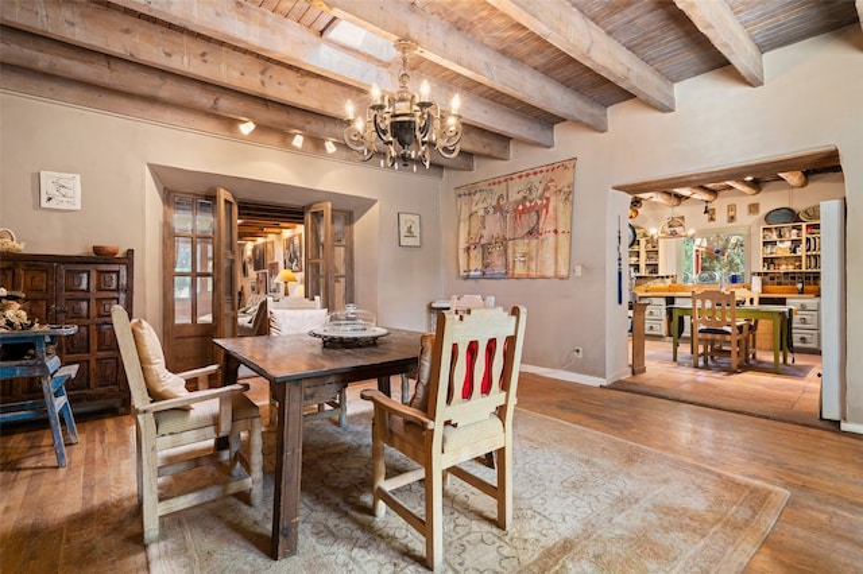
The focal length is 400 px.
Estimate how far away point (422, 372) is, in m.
1.638
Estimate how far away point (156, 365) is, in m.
1.688
